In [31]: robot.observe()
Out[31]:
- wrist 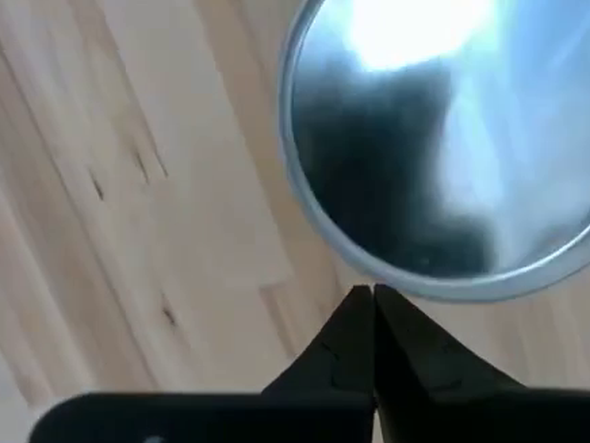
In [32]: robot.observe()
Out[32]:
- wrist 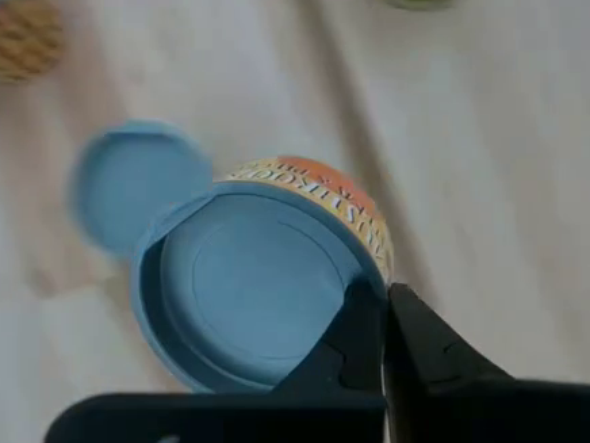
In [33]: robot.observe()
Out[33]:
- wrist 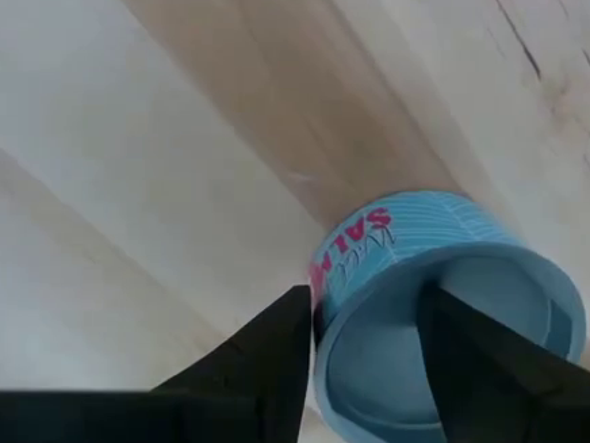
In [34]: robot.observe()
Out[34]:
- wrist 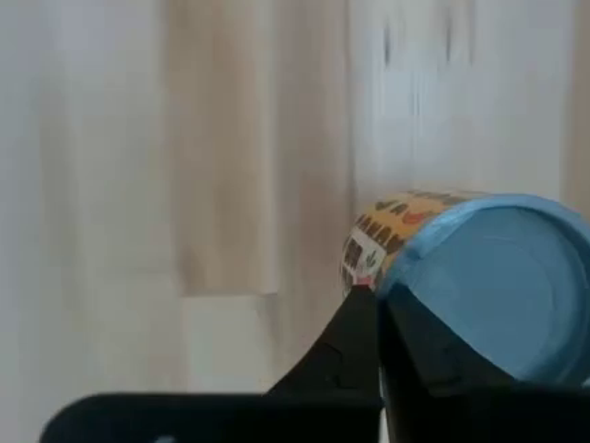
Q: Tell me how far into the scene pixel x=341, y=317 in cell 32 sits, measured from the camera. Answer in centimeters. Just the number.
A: 8.5
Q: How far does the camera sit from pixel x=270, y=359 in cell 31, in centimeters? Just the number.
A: 24.4
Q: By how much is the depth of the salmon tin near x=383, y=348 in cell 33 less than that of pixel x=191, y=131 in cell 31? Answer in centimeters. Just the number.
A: 11.7
